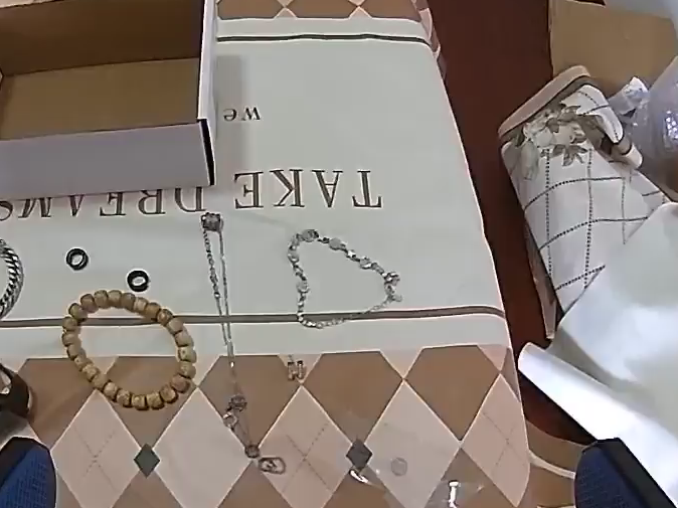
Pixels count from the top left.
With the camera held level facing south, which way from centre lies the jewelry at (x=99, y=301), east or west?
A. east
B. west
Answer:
A
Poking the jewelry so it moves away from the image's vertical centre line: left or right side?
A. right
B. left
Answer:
A
